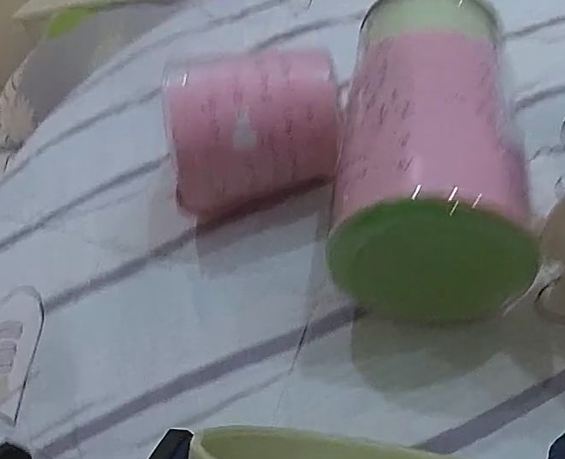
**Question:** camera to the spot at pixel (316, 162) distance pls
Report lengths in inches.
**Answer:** 8.3 inches from the camera.

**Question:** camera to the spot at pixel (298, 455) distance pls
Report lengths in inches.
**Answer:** 4.3 inches from the camera.

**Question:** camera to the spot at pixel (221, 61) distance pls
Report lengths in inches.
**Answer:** 8.3 inches from the camera.

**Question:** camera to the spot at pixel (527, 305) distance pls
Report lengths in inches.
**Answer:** 6.7 inches from the camera.

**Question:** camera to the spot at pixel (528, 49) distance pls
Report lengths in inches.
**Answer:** 10.4 inches from the camera.

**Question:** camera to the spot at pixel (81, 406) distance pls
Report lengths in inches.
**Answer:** 7.5 inches from the camera.

